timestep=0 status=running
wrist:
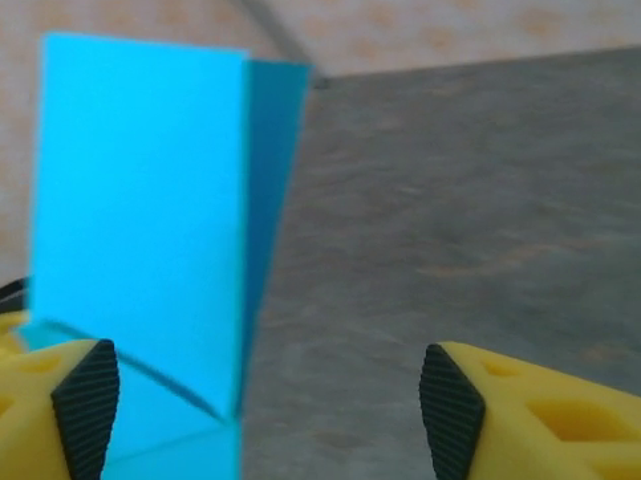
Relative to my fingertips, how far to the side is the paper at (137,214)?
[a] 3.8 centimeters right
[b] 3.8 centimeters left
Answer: [b] 3.8 centimeters left
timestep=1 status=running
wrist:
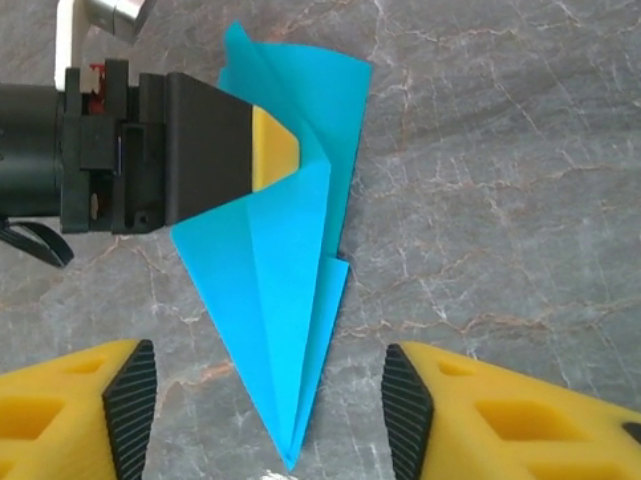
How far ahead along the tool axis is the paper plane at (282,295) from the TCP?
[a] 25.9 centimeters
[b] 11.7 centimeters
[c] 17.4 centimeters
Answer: [b] 11.7 centimeters
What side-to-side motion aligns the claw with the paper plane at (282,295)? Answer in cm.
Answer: 0.6 centimeters right.
